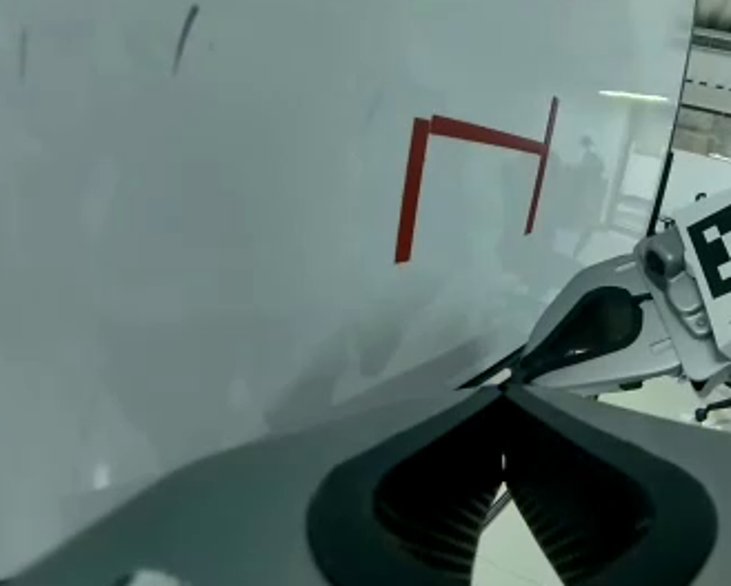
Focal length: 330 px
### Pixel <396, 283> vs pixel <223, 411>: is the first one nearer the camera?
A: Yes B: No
B

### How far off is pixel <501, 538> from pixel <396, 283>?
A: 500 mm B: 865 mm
A

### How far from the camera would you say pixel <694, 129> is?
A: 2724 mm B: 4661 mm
A

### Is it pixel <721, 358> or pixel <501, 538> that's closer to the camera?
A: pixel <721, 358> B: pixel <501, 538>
A

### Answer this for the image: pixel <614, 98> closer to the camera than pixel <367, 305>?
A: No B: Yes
A

